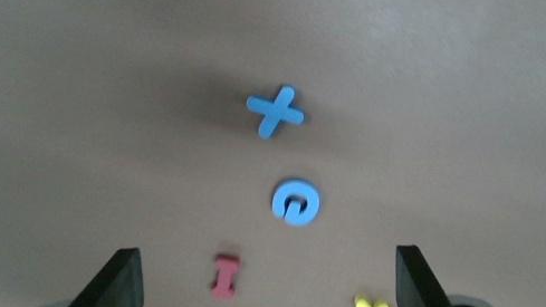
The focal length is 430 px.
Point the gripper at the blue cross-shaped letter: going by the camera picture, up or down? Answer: up
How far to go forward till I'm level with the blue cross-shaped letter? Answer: 12.1 cm
